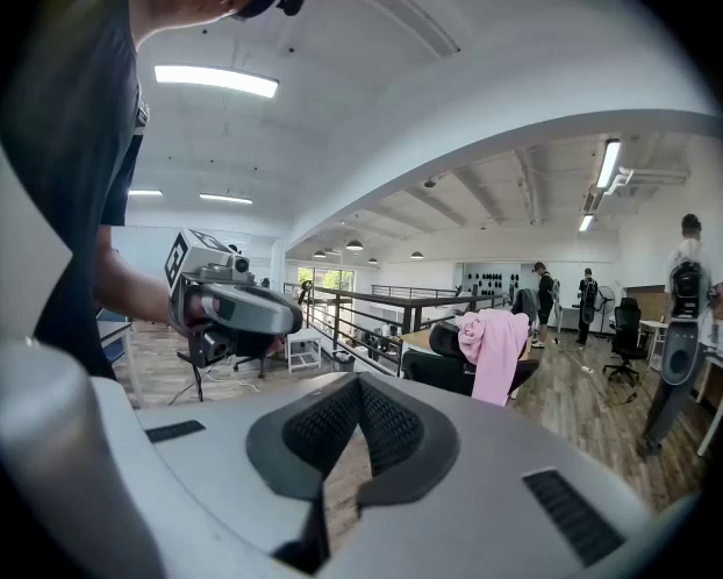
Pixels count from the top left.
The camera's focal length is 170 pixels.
pixel (417, 267) distance from lens (m) = 6.60
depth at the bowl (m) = bowl not found
pink garment position in the image = (495, 351)
spatial distance pixel (335, 231) to pixel (481, 347) (m) = 6.16
